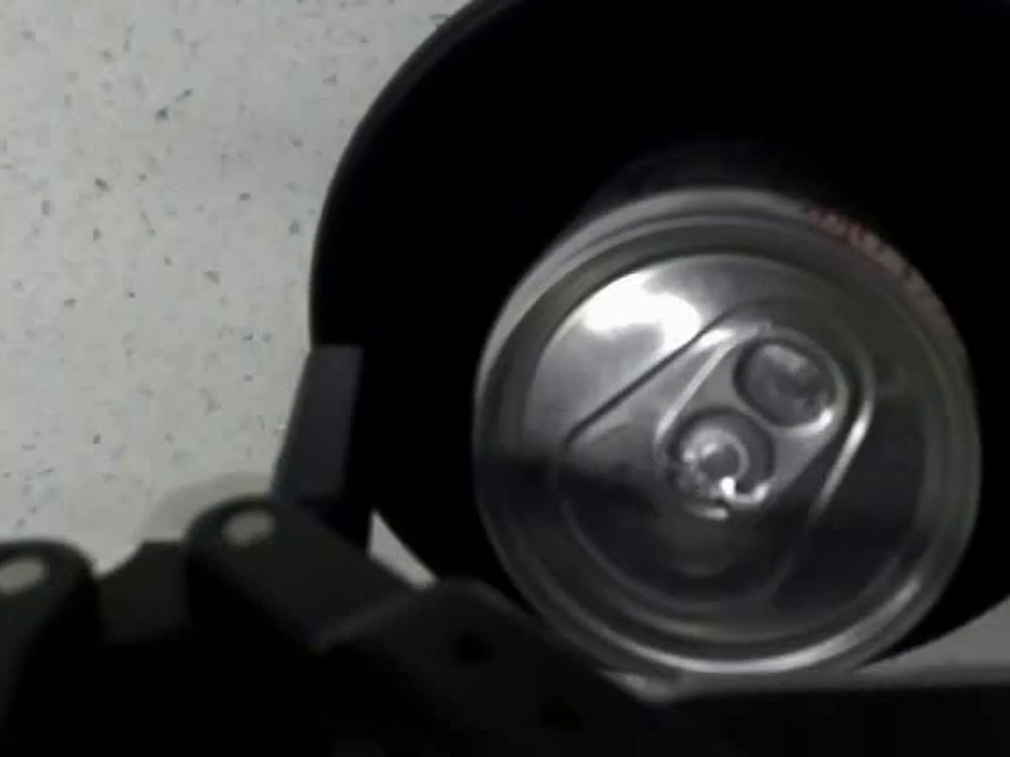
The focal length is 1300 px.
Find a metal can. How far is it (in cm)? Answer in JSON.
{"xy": [723, 394], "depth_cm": 14.1}
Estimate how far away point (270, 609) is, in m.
0.100
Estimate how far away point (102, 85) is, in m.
0.249
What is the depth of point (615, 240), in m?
0.145
